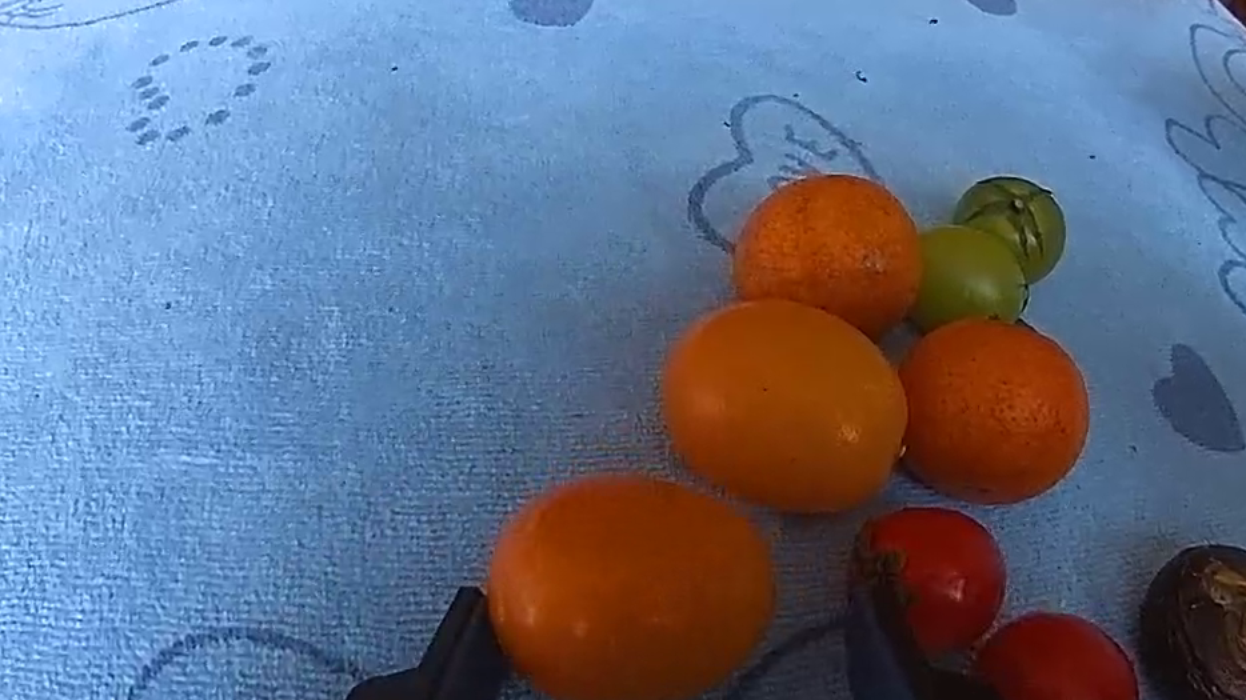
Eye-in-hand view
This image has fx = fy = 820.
### In the real world, how wide is the small orange fruit at pixel (782, 402)?
(a) 5.5 in
(b) 1.6 in
(c) 3.0 in
(d) 0.9 in
b

### Which of the green fruit at pixel (1018, 210) and the blue cloth at pixel (115, 396) is at the greater distance from the camera?
(a) the blue cloth
(b) the green fruit
b

### Work out how far the small orange fruit at pixel (782, 402) is from the blue cloth at pixel (115, 396).
(a) 3.2 in
(b) 5.2 in
(c) 2.0 in
b

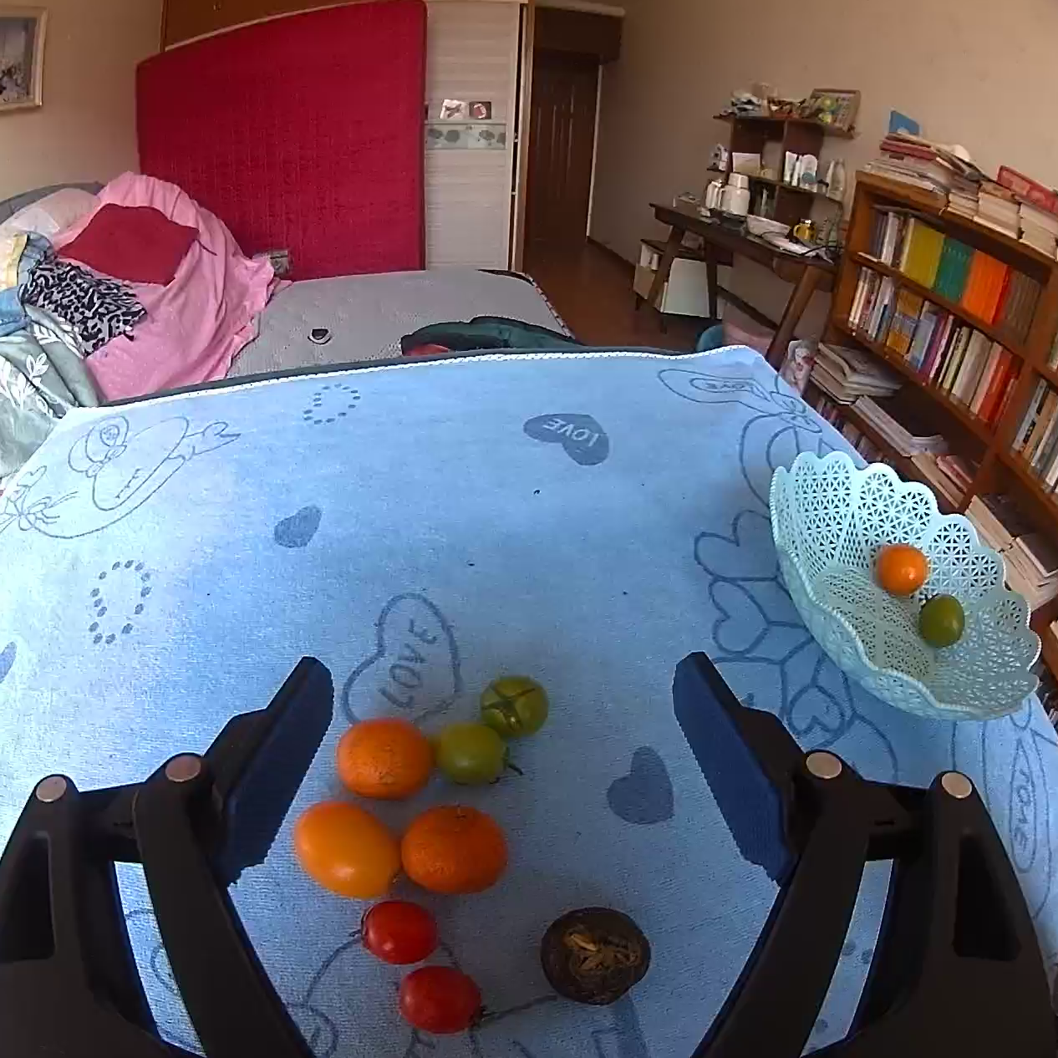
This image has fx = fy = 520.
### Which of the dark brown fruit at pixel (593, 950) and the blue cloth at pixel (435, 527) is at the greater distance from the camera?
(a) the blue cloth
(b) the dark brown fruit
a

### Work out how far the green fruit at pixel (515, 704) is from the blue cloth at pixel (435, 527).
(a) 8.2 in
(b) 5.6 in
(c) 12.1 in
(d) 17.8 in
b

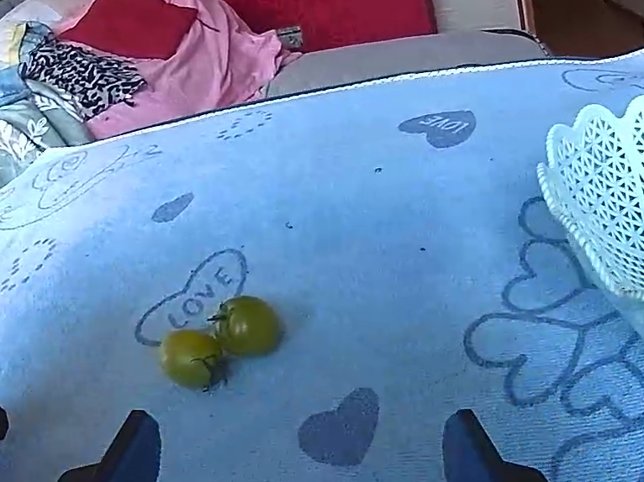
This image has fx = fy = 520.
### Work out how far the pale blue lattice basket at pixel (631, 183) is from the green fruit at pixel (249, 327).
(a) 7.9 in
(b) 5.0 in
a

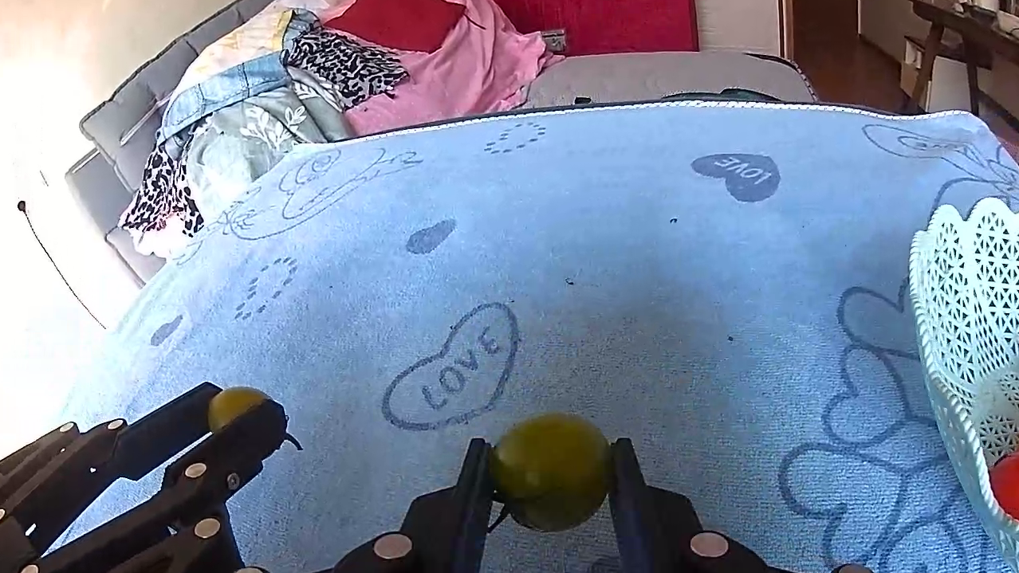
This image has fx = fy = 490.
### Work out how far the blue cloth at pixel (691, 279) is from the green fruit at pixel (549, 469).
(a) 1.7 in
(b) 6.4 in
(c) 0.8 in
(d) 3.3 in
b

